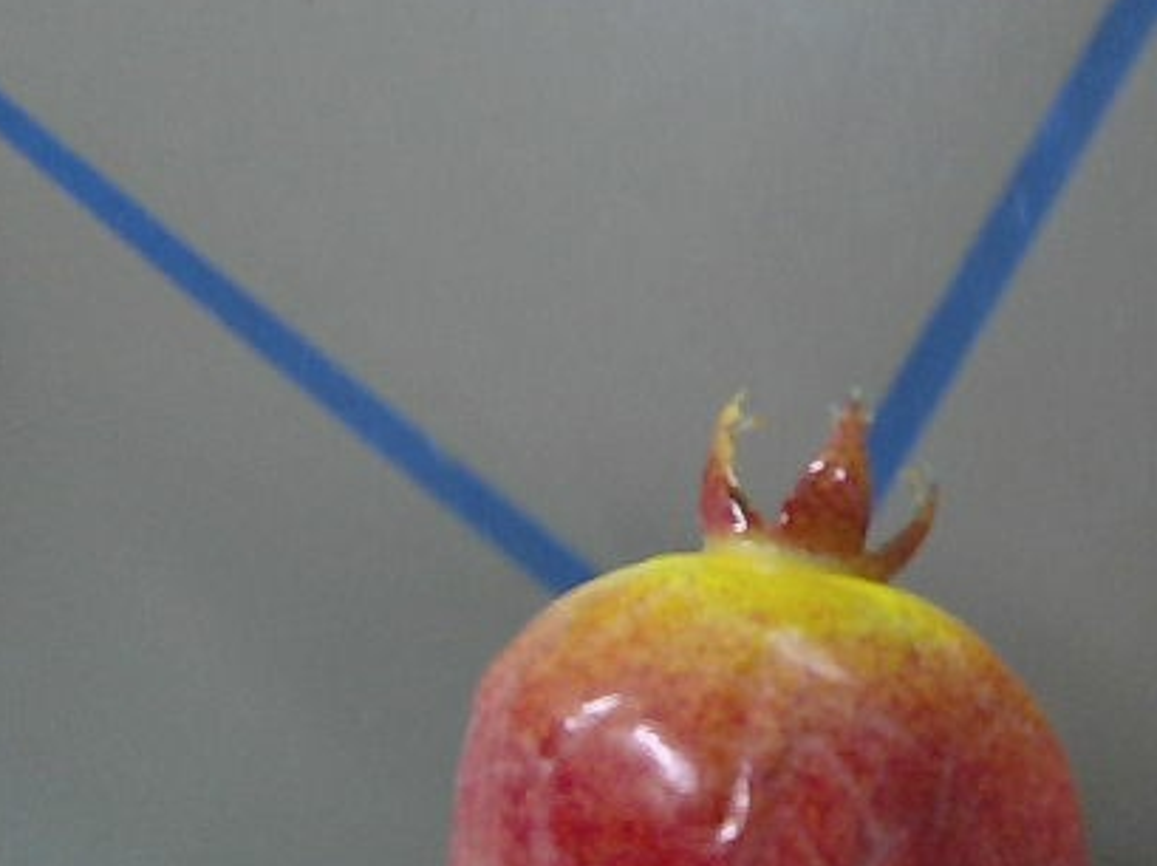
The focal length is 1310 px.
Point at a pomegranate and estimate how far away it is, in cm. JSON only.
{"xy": [768, 771], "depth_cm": 12.8}
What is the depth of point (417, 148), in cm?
32.4
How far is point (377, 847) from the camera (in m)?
0.279
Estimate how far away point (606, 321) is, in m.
0.292
